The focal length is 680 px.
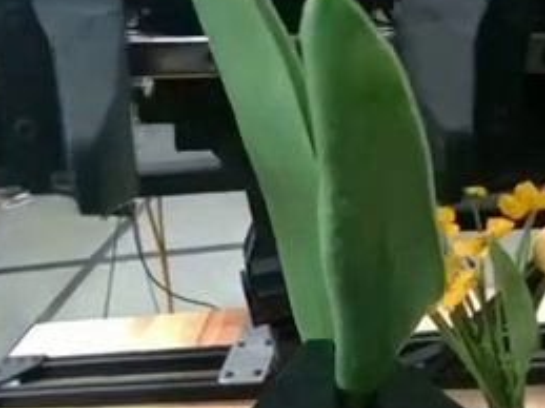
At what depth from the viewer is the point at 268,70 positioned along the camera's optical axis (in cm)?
10.5

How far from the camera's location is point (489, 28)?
0.452ft

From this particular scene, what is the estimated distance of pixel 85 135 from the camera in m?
0.110

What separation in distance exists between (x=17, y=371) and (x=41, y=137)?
29.17 inches

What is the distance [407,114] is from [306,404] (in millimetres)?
40

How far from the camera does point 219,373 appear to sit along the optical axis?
72.1cm

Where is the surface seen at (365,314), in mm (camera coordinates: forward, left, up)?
(92, -13, -15)

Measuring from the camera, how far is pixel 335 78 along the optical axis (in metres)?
0.088

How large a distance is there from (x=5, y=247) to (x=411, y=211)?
391.4 cm

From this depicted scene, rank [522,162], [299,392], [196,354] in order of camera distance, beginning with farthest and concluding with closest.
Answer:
[196,354], [522,162], [299,392]

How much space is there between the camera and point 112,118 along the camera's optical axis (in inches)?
4.50

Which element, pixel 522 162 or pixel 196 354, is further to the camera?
pixel 196 354

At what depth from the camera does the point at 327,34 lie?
0.088m

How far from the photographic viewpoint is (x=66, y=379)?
2.575 ft

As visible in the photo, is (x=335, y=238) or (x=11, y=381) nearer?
(x=335, y=238)

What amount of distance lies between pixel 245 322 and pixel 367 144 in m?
0.736

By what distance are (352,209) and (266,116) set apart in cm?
2.5

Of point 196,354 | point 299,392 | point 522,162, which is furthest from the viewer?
point 196,354

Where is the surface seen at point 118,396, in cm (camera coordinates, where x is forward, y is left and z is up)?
(73.1, 16.7, -21.0)

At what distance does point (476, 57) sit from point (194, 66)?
63mm

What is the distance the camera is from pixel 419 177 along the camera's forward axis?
0.092 m

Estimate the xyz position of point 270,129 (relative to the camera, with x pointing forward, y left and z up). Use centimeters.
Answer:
(10.7, 0.0, 1.1)

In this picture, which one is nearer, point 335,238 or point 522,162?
point 335,238
